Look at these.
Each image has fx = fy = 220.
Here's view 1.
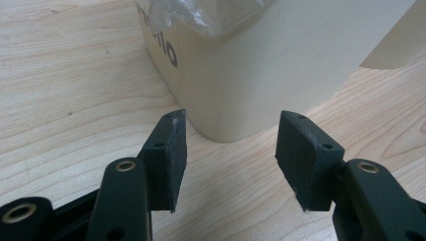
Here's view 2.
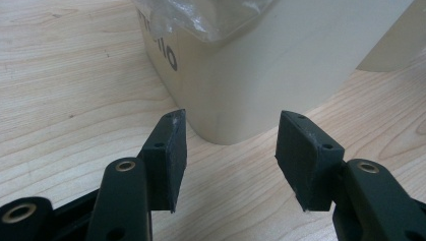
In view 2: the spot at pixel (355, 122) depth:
7 inches
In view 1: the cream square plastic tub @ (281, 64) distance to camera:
4 inches
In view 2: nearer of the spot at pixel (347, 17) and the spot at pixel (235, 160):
the spot at pixel (347, 17)
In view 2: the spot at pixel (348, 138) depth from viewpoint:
7 inches
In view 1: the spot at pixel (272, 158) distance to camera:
6 inches
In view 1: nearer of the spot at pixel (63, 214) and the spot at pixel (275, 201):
the spot at pixel (63, 214)
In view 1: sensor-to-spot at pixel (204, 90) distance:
5 inches
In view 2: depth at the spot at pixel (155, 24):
3 inches
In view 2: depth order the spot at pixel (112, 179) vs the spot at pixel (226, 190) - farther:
the spot at pixel (226, 190)
